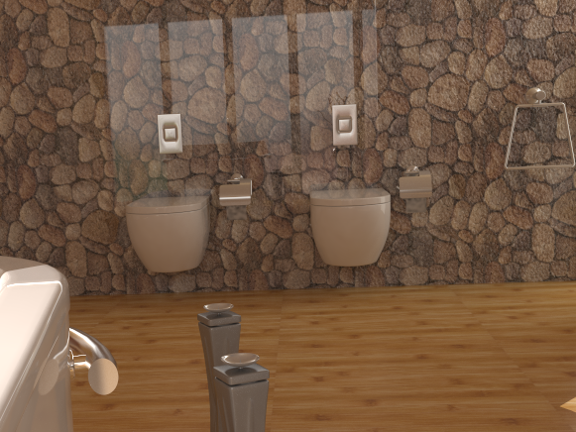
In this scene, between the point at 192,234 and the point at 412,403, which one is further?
the point at 192,234

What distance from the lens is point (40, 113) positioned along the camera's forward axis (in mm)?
4479

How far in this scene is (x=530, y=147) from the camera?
14.7 feet

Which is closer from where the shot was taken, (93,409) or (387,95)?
(93,409)

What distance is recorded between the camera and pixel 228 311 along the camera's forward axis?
199 centimetres

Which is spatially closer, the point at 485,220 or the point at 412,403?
the point at 412,403

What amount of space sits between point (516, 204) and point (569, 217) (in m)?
0.27

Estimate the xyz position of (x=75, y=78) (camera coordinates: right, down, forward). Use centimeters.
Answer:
(-108, -70, 446)

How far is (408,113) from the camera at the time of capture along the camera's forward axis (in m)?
4.46

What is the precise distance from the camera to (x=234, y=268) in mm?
4553

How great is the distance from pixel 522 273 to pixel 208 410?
92.4 inches

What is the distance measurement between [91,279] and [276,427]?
7.50ft

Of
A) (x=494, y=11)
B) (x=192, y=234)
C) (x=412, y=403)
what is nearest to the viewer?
(x=412, y=403)

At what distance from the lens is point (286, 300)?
14.1 ft

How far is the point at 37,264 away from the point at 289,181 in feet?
10.6

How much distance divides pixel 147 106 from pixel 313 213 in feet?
3.47

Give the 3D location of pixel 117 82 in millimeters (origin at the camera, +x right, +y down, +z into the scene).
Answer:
(-867, -678, 4456)

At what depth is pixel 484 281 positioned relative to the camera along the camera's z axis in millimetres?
4546

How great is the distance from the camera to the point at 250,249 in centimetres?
454

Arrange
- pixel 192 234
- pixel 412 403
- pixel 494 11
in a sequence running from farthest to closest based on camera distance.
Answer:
pixel 494 11
pixel 192 234
pixel 412 403

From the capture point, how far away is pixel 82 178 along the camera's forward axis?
4.51 metres

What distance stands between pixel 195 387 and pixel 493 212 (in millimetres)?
2143

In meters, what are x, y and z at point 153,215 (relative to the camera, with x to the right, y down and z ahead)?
(-0.62, 0.00, 4.02)
